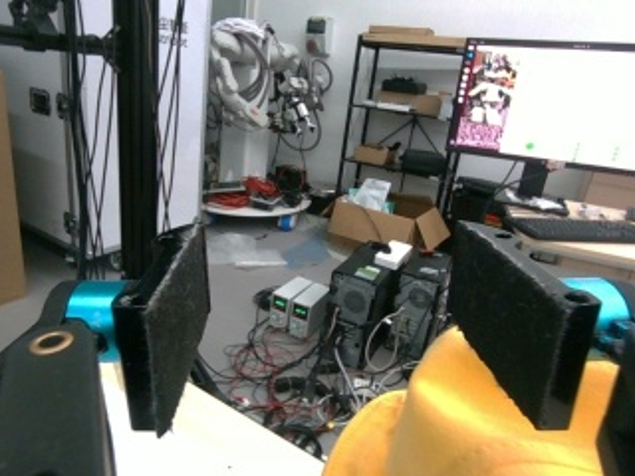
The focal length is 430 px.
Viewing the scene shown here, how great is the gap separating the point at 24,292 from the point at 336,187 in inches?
80.61

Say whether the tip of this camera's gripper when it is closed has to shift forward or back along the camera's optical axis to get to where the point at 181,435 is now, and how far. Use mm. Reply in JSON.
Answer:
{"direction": "forward", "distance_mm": 290}

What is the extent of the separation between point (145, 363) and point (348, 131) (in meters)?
2.943

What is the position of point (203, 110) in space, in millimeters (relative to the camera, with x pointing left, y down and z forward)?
(610, -683, 2256)

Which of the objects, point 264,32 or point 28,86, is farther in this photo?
point 264,32

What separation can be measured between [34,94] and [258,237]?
1.399 metres

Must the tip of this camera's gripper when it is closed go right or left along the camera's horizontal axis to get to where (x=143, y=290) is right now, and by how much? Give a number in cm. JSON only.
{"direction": "left", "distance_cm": 3.0}

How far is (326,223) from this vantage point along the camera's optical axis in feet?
10.196

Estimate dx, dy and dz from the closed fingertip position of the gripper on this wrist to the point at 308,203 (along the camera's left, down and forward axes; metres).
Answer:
(0.069, -0.251, 2.925)

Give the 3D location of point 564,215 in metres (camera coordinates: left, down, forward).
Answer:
(-0.755, -0.071, 1.379)

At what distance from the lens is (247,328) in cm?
173.9

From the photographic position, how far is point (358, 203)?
2594mm

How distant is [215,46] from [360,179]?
1.355 meters

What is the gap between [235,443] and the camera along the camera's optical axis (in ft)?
1.384

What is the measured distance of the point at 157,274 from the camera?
0.077 meters

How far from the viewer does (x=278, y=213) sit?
2.779 m

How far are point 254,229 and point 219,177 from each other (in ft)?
1.551

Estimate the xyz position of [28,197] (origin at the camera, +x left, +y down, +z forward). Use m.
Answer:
(1.410, -0.199, 1.996)

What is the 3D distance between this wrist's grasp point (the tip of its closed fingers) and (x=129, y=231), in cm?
126.1

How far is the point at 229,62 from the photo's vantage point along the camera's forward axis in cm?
255.4

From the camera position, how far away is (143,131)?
1.135 meters

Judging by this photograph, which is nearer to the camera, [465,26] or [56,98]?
[56,98]

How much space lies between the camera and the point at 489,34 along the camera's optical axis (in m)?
2.667

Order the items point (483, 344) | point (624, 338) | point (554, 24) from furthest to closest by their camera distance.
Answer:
point (554, 24) > point (483, 344) > point (624, 338)

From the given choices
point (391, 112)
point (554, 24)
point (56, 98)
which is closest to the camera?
point (56, 98)

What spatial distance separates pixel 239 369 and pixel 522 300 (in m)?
1.501

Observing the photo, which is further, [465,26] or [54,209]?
[465,26]
